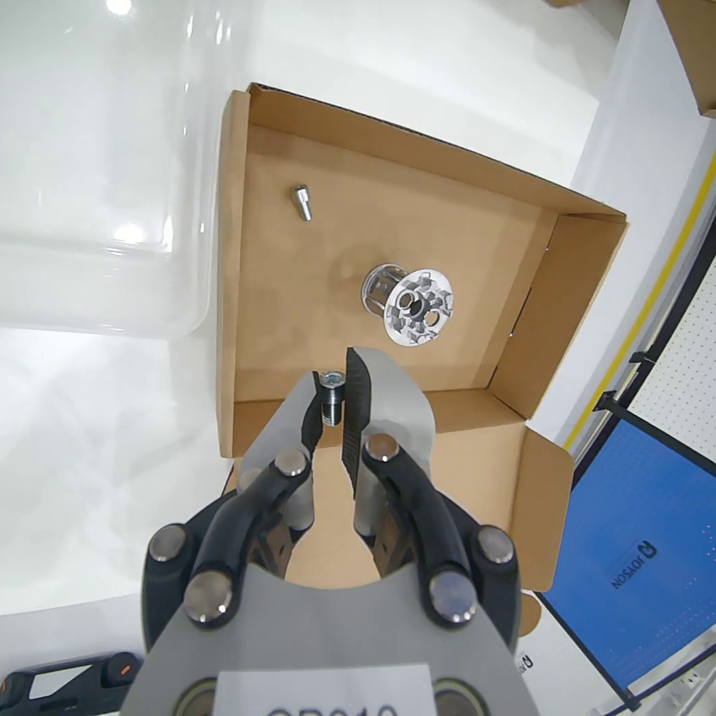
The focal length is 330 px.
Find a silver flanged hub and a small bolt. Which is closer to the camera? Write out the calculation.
Silver flanged hub: at (414, 304), depth ≈ 24.4 cm
Small bolt: at (300, 192), depth ≈ 21.5 cm
Depths: 21.5 < 24.4
Answer: small bolt
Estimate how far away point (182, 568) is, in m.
0.065
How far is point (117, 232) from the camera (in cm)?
19.7
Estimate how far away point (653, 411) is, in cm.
151.5
